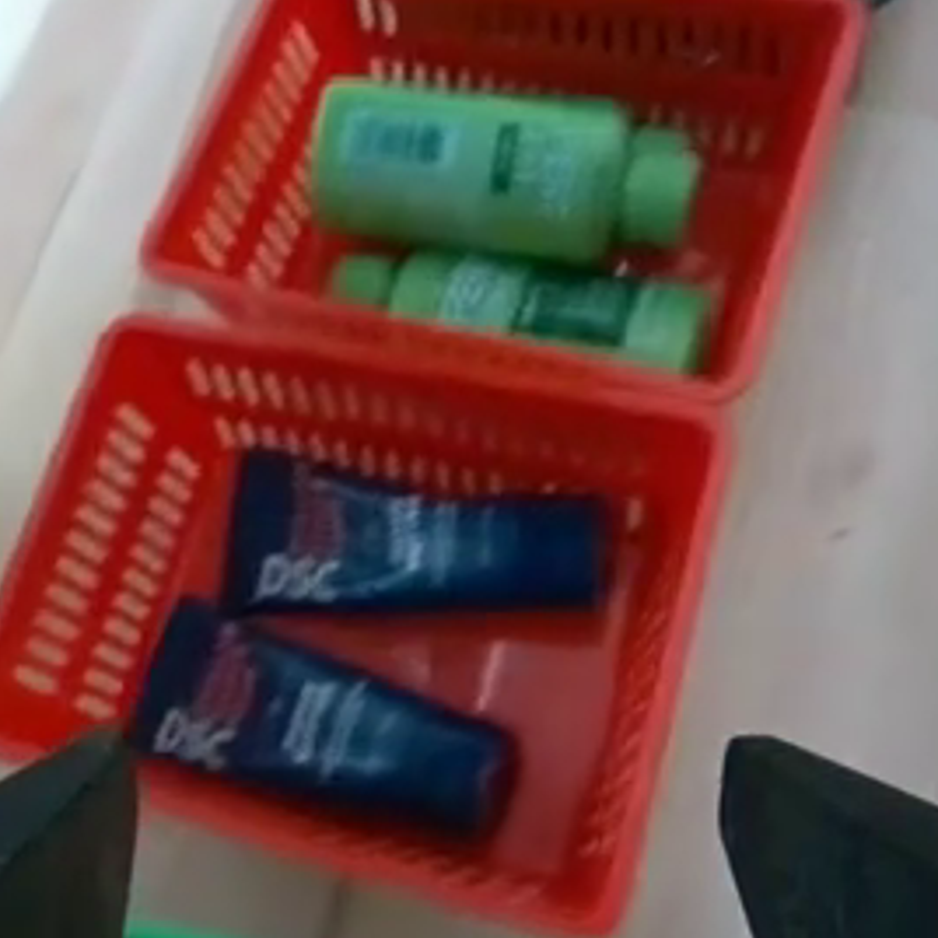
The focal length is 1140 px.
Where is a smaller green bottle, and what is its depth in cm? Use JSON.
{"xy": [635, 320], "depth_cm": 27.9}
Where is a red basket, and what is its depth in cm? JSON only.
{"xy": [197, 393], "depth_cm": 29.2}
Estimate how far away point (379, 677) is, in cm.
27.7
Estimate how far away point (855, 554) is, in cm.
27.6
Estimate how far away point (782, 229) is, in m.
0.25
